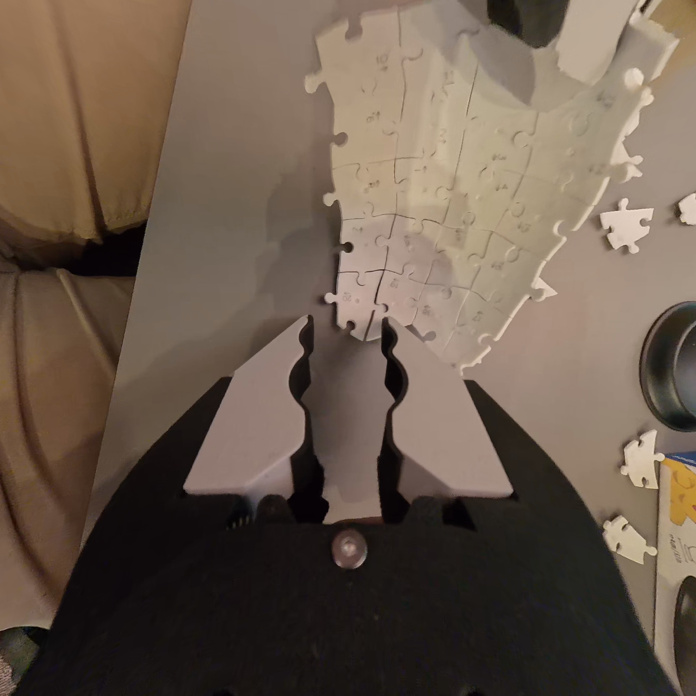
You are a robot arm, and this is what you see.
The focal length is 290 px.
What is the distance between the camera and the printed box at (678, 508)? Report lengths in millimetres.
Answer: 192 millimetres.
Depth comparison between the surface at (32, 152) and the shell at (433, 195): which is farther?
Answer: The surface at (32, 152).
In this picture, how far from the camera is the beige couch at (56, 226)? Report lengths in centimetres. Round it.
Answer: 20 centimetres.
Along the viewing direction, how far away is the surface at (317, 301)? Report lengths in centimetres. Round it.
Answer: 16 centimetres.
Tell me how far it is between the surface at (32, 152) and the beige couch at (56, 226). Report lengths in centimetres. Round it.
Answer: 4 centimetres.
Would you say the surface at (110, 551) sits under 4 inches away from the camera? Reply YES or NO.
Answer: YES.
